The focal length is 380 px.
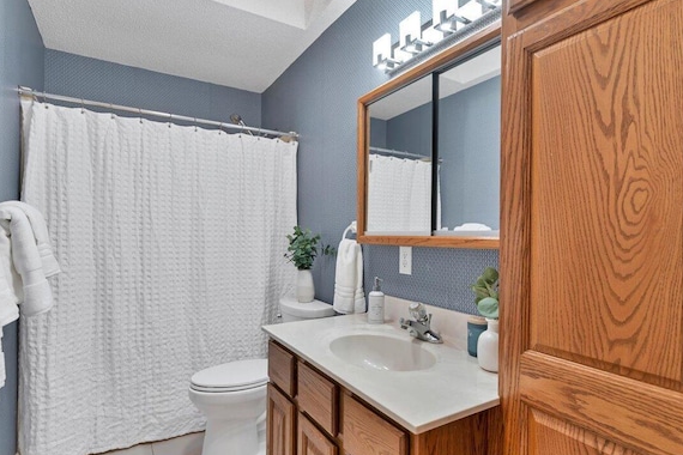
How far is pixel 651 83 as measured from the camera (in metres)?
0.61

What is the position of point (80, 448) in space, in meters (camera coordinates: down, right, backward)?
(1.20, -1.41, -2.07)

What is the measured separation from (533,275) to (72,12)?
2.83 meters

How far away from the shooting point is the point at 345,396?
3.45 ft

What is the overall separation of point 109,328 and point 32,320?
36cm

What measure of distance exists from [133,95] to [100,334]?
1814 mm

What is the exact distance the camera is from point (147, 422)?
2.28 metres

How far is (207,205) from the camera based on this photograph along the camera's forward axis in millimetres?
2501

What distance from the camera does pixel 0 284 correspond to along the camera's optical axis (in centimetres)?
105

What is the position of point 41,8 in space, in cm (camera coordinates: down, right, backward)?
(-125, -172, -225)

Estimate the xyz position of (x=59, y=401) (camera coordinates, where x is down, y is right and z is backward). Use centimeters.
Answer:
(92, -149, -202)

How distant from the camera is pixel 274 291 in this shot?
8.95ft

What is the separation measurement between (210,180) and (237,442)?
5.17 ft

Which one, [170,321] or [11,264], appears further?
[170,321]

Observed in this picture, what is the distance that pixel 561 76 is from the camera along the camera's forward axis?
2.47ft

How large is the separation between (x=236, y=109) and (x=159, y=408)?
7.81ft

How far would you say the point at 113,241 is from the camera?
7.30 feet

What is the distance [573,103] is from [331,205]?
5.57 ft

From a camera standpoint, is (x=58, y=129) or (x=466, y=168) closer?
(x=466, y=168)

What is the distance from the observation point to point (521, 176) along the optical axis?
824mm

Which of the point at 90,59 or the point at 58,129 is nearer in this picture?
the point at 58,129

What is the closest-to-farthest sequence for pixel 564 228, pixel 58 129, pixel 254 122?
pixel 564 228
pixel 58 129
pixel 254 122

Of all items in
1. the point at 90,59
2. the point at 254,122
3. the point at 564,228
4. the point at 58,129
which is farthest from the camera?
the point at 254,122
